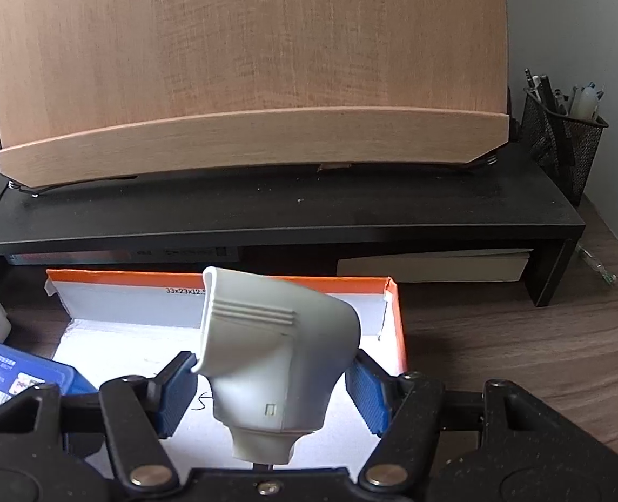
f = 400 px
Where in the image do you see the wooden book stand, and how far from the camera (in centimeters)?
(250, 45), 23 cm

How far apart are the surface at (228, 339) and the surface at (449, 188) in real space, point to point (centimeters)? A rough figure will do.
Straight line: 19 cm.

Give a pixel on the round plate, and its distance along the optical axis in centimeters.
I don't see any round plate in this image.

